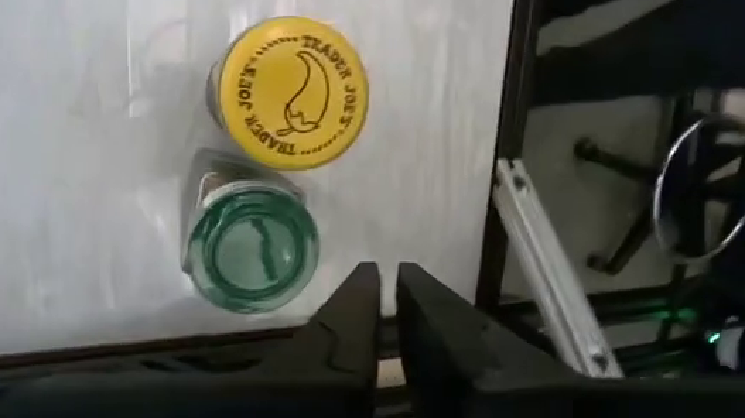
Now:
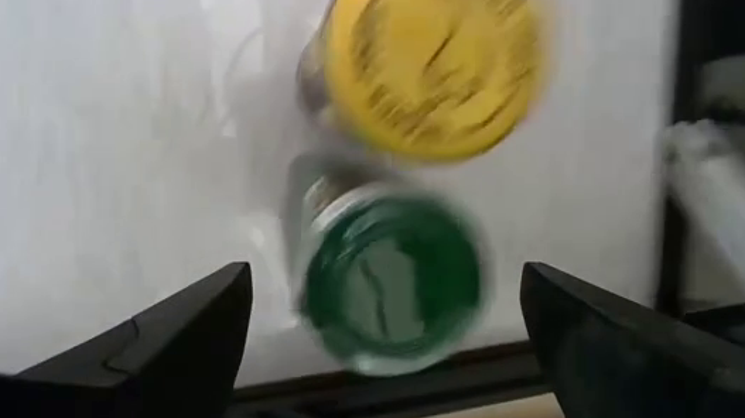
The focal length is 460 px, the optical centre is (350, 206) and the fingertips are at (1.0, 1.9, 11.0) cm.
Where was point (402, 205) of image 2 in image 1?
[265, 196]
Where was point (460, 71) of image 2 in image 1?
[307, 112]
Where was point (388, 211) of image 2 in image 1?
[254, 199]
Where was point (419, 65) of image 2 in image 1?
[281, 104]
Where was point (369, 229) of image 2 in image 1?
[237, 209]
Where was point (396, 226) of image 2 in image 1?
[258, 210]
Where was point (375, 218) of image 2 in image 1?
[243, 202]
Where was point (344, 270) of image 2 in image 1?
[217, 236]
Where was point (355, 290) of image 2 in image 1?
[225, 251]
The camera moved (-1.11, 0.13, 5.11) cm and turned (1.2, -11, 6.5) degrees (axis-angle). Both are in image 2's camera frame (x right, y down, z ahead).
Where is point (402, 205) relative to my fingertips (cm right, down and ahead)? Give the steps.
In image 1: (265, 196)
Lens distortion: small
With the camera's turn undone = (265, 196) rotated by (-1.2, 11, -6.5) degrees = (354, 210)
Disparity in x = 354 - 402 = -48 px
Pixels from centre = 354 - 350 = 4 px
Depth = (focal length · move right - pixels from centre · move ahead) / disparity = (460 · (-1.11) - 4 · 5.11) / (-48) = (-510.6 - 20.44) / (-48) = -531.04 / (-48) = 11.1 cm
Right of the camera = (x - centre x) · depth / focal length = (402 - 350) · 11.1 / 460 = 1.3 cm
Down from the camera = (y - centre y) · depth / focal length = (205 - 206) · 11.1 / 460 = 0.0 cm
From the fingertips = (right, down, depth) - fingertips = (1.3, 0.0, 11.1) - (1.0, 1.9, 11.0) = (0.3, -1.9, 0.1) cm
Between the fingers? maybe
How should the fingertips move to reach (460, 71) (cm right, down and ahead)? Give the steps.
In image 1: (307, 112)
Lens distortion: small
With the camera's turn undone = (307, 112) rotated by (-1.2, 11, -6.5) degrees = (386, 123)
Disparity in x = 386 - 460 = -74 px
Pixels from centre = 386 - 350 = 36 px
Depth = (focal length · move right - pixels from centre · move ahead) / disparity = (460 · (-1.11) - 36 · 5.11) / (-74) = (-510.6 - 183.96) / (-74) = -694.56 / (-74) = 9.4 cm
Right of the camera = (x - centre x) · depth / focal length = (460 - 350) · 9.4 / 460 = 2.2 cm
Down from the camera = (y - centre y) · depth / focal length = (71 - 206) · 9.4 / 460 = -2.8 cm
From the fingertips = (right, down, depth) - fingertips = (2.2, -2.8, 9.4) - (1.0, 1.9, 11.0) = (1.2, -4.7, -1.6) cm
Between the fingers? no
